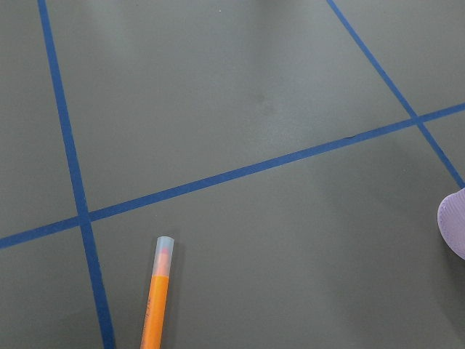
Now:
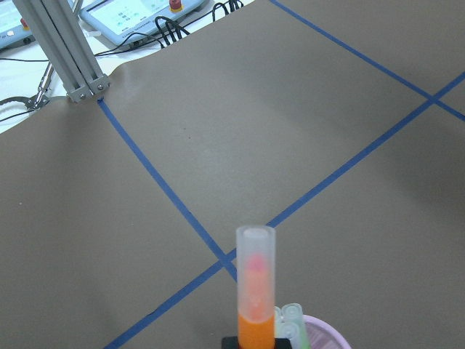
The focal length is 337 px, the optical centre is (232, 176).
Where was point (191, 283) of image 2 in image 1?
[384, 128]
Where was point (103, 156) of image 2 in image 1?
out of view
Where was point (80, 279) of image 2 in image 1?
[280, 91]
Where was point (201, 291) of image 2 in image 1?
[394, 137]
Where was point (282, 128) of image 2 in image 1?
out of view
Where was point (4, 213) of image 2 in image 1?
[204, 14]
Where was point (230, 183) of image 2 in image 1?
[423, 62]
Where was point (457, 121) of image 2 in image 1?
out of view
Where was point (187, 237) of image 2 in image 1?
[381, 91]
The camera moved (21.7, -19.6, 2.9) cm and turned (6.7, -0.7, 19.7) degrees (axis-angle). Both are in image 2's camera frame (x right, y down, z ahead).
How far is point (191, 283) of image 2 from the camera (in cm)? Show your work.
Same point in image 1: (384, 128)
Lens distortion: small
Corrected for the turn = (384, 128) rotated by (-6.7, 0.7, -19.7) degrees = (368, 119)
Disparity in x = 368 - 191 = 177 px
Pixels from centre = 368 - 232 = 136 px
Depth = (focal length × move right - pixels from centre × move ahead) / disparity = (337 × 21.7 - 136 × 2.9) / 177 = (7312.9 - 394.4) / 177 = 6918.5 / 177 = 39.1 cm
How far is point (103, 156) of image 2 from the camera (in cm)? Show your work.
Same point in image 1: out of view, so can't triangulate
Depth ≈ 50.3 cm
